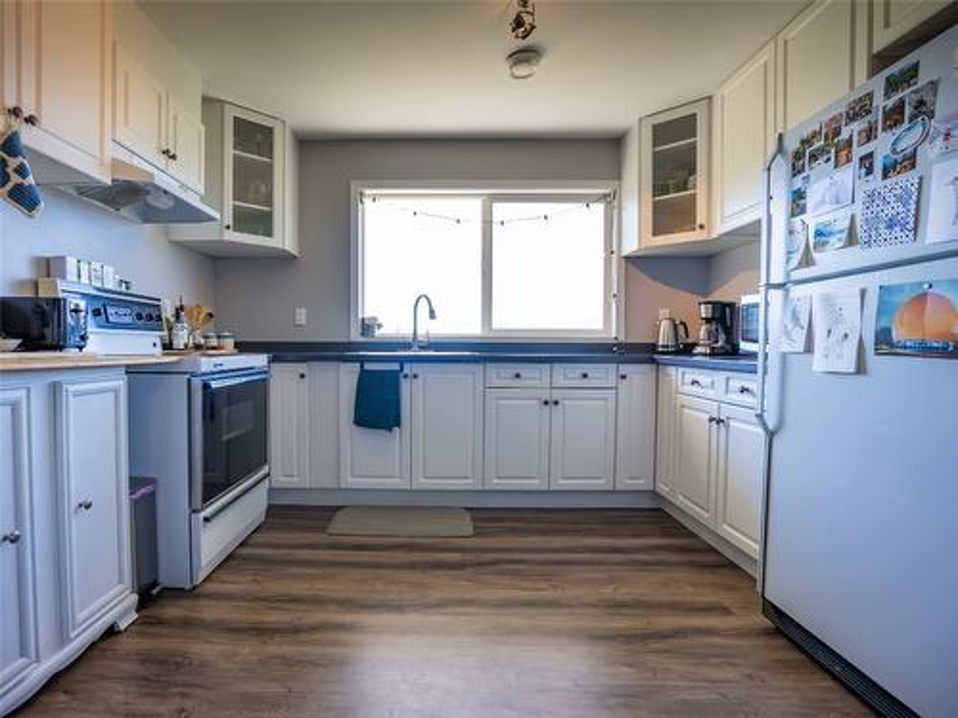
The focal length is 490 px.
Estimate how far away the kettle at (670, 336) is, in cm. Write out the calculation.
Edges: (671, 316), (671, 353)
Actual size ≈ 23.2 cm
Size in pixels = 353 - 316 = 37 px
Depth = focal length × actual size / size in pixels = 490 × 23.2 / 37 = 307.2 cm
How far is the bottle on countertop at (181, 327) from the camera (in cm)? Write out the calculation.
Edges: (180, 298), (180, 350)
Actual size ≈ 27.9 cm
Size in pixels = 350 - 298 = 52 px
Depth = focal length × actual size / size in pixels = 490 × 27.9 / 52 = 262.9 cm
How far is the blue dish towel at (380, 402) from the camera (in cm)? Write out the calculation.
Edges: (377, 368), (377, 430)
Actual size ≈ 36.3 cm
Size in pixels = 430 - 368 = 62 px
Depth = focal length × actual size / size in pixels = 490 × 36.3 / 62 = 286.9 cm
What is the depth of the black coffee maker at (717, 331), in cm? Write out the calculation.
Edges: (714, 299), (714, 355)
Actual size ≈ 32.2 cm
Size in pixels = 355 - 299 = 56 px
Depth = focal length × actual size / size in pixels = 490 × 32.2 / 56 = 281.8 cm
